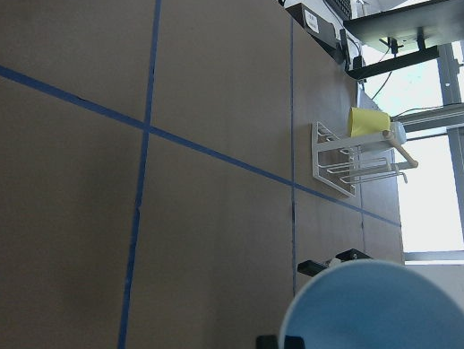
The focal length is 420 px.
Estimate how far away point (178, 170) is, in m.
0.570
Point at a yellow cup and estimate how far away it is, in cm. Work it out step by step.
Pixel: (364, 122)
Edge pixels: (348, 122), (390, 122)
Size in pixels = 390 - 348 = 42 px
True size: about 8.9 cm
Depth = focal length * true size / size in pixels = 420 * 8.9 / 42 = 89.0 cm
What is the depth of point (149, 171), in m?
0.525
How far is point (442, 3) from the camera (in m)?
1.069
